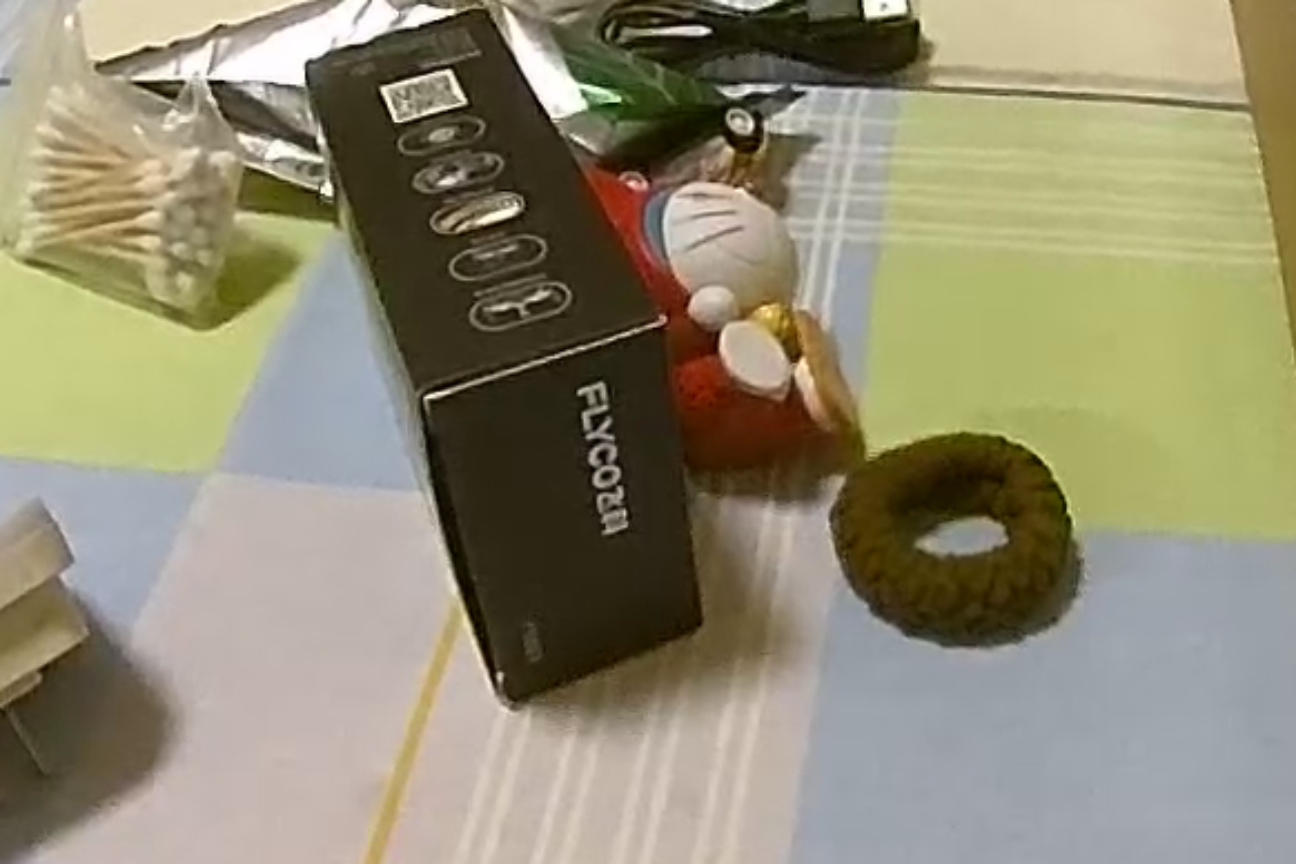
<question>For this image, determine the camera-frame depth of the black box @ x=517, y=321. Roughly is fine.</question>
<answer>Approx. 27 cm.</answer>
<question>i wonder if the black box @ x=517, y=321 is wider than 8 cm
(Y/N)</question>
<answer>N.</answer>
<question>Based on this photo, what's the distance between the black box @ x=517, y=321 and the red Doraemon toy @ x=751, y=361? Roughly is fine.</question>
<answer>Approx. 7 cm.</answer>
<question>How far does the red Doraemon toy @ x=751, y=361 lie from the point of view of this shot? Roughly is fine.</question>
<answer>Approx. 33 cm.</answer>
